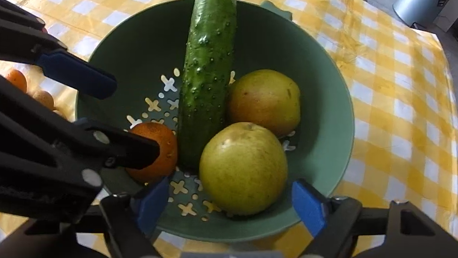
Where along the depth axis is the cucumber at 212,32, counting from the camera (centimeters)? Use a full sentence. Looking through the camera, the cucumber at 212,32 is about 19.4 centimeters away.
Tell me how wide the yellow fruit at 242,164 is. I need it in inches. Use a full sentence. The width across the yellow fruit at 242,164 works out to 2.3 inches.
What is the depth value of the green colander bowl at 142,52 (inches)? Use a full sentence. The range from the camera to the green colander bowl at 142,52 is 8.8 inches.
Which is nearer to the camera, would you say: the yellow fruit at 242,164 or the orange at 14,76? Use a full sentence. Between the yellow fruit at 242,164 and the orange at 14,76, the one more in the foreground is the yellow fruit.
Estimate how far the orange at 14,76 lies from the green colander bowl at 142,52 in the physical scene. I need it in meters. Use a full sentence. A straight line from the green colander bowl at 142,52 to the orange at 14,76 would be 0.139 meters long.
